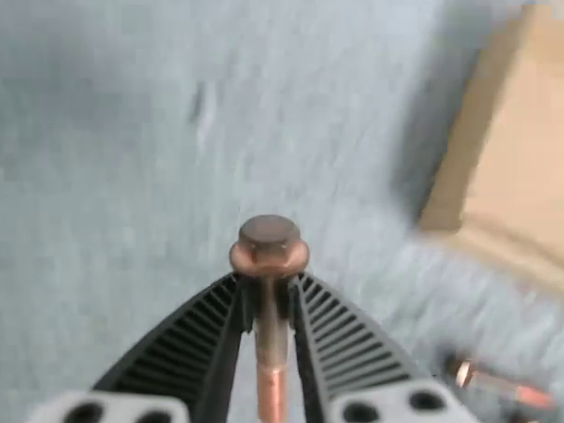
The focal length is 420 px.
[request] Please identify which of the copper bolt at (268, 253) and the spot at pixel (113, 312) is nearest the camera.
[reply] copper bolt at (268, 253)
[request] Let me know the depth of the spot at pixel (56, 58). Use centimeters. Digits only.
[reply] 27.5
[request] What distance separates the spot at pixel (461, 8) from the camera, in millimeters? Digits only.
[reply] 296
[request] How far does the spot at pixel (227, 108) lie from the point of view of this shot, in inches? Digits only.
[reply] 11.0
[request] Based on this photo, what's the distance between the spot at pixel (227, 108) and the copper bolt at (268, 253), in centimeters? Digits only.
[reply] 19.4
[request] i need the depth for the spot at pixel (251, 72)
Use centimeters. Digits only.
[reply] 28.3
